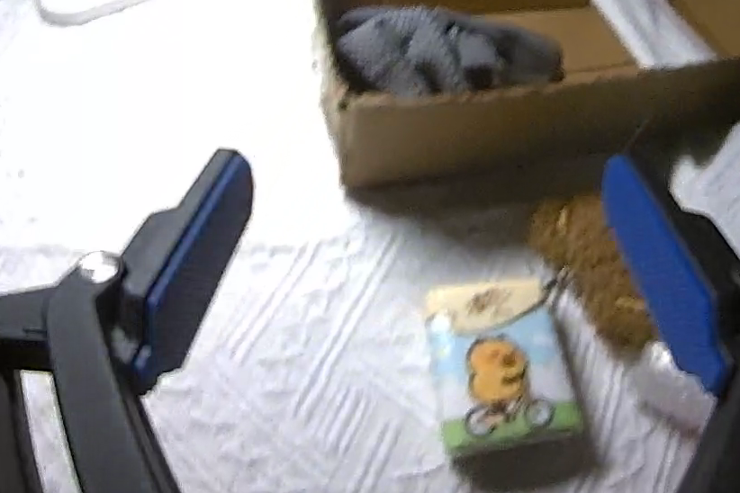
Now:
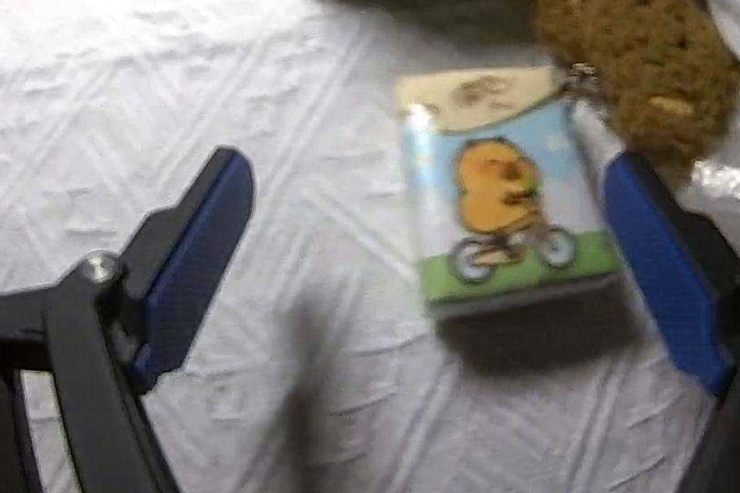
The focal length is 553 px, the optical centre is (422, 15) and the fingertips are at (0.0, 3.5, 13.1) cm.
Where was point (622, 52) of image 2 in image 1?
[596, 265]
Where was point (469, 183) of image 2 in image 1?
[478, 369]
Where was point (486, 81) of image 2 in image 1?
[492, 292]
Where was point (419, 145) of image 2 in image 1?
[442, 342]
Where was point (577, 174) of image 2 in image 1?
[556, 359]
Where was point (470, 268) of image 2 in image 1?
[478, 427]
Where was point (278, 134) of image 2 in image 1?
[331, 321]
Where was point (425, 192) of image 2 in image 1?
[446, 375]
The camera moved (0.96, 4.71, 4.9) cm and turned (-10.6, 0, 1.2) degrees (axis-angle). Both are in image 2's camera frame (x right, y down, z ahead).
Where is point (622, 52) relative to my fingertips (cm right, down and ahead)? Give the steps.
In image 1: (596, 265)
Lens distortion: too large to triangulate
Depth by eye: about 15.5 cm
Right of the camera: about 5.9 cm
Down from the camera: about 1.1 cm
Offset = (right, down, depth) - fingertips = (5.9, 1.1, 15.5) - (0.0, 3.5, 13.1) = (5.9, -2.4, 2.4) cm
If I closed now, would that point be between the fingertips? no
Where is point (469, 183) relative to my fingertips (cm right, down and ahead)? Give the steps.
In image 1: (478, 369)
Lens distortion: too large to triangulate
Depth by eye: about 12.5 cm
Right of the camera: about 1.1 cm
Down from the camera: about 4.0 cm
Offset = (right, down, depth) - fingertips = (1.1, 4.0, 12.5) - (0.0, 3.5, 13.1) = (1.1, 0.5, -0.6) cm
If I closed now, would that point be between the fingertips? yes
